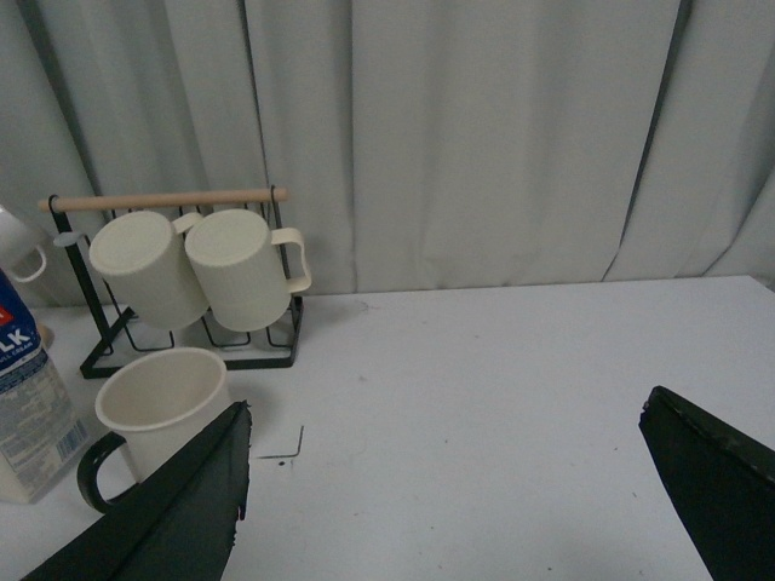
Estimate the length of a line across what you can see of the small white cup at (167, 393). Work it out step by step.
True span ≈ 9.1 cm
Opposite edges: (120, 434), (215, 353)
Apparent span = √((215 - 120)² + (434 - 353)²) = 125 px
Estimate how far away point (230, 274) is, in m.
0.419
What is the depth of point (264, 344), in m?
0.536
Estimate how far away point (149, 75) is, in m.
0.469
